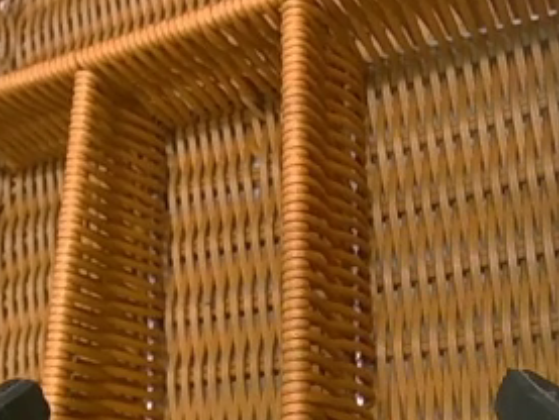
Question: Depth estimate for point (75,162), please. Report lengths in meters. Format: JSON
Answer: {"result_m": 0.269}

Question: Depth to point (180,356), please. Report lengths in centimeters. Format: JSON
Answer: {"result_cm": 28.4}

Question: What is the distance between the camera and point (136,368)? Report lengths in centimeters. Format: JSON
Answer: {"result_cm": 27.5}

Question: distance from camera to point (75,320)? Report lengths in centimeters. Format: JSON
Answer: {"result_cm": 25.5}

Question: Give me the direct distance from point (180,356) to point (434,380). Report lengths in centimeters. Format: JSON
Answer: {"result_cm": 9.6}

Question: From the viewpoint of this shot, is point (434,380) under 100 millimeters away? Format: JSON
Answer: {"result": false}

